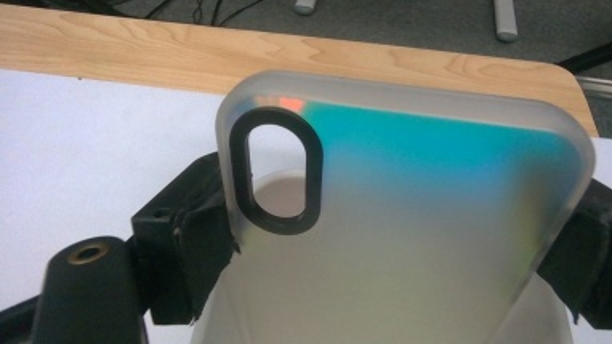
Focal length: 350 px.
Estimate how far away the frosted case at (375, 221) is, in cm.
7.2
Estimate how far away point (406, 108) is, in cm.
6.0
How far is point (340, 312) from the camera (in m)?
0.088
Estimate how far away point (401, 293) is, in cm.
8.2
